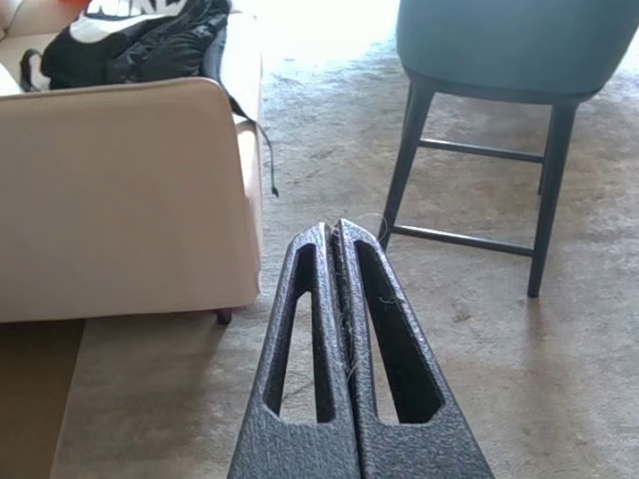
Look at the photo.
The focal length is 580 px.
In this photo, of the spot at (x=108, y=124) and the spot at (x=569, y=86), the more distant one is the spot at (x=569, y=86).
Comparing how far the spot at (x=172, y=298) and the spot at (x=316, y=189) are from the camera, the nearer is the spot at (x=172, y=298).
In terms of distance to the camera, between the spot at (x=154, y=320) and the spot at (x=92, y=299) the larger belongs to the spot at (x=154, y=320).
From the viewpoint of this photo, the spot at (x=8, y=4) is 57.6 inches away.
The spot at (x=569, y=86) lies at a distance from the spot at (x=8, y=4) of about 53.3 inches.
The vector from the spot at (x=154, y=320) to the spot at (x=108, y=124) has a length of 24.6 inches.
